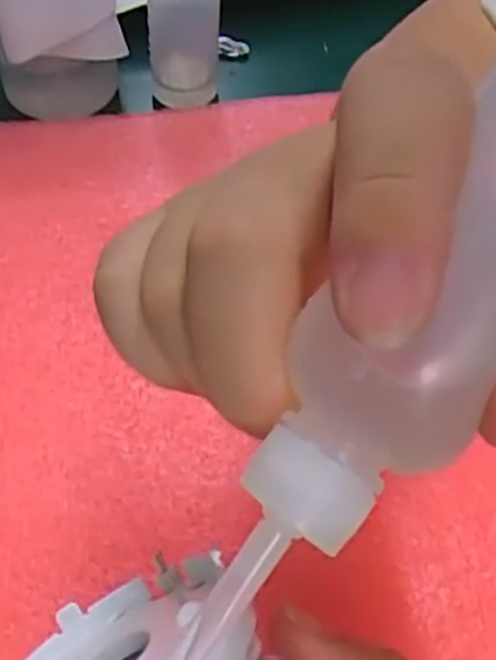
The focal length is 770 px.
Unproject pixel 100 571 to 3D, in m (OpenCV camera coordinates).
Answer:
(-0.048, 0.078, 0.258)

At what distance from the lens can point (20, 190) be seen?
0.351 meters

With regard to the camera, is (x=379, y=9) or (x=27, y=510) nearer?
(x=27, y=510)

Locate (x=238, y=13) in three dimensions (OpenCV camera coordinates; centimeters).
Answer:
(-0.5, -17.8, 42.2)

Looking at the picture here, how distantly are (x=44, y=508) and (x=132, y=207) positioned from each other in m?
0.143

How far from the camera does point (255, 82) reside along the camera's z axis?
43.7cm

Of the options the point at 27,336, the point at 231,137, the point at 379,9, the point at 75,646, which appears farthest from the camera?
the point at 379,9

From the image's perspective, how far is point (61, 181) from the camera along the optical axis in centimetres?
35.5

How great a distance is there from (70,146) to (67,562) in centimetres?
20.0

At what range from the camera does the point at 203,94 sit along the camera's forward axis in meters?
0.397

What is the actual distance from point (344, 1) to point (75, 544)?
0.333 metres

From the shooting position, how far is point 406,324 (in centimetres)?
10.6

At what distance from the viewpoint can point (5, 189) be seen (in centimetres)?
35.0

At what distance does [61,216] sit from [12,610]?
16.6 centimetres

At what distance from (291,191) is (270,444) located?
0.043m

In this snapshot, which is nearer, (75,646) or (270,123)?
(75,646)

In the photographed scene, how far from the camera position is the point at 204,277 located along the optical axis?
124 mm

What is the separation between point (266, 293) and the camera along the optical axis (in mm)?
123

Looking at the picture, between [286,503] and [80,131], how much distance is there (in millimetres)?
298

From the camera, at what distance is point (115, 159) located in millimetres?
363

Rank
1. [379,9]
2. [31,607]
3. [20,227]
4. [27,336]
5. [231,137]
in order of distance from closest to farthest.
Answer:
[31,607]
[27,336]
[20,227]
[231,137]
[379,9]

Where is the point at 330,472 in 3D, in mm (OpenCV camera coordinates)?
(12, 21, 119)

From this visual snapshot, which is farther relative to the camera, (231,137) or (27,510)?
(231,137)
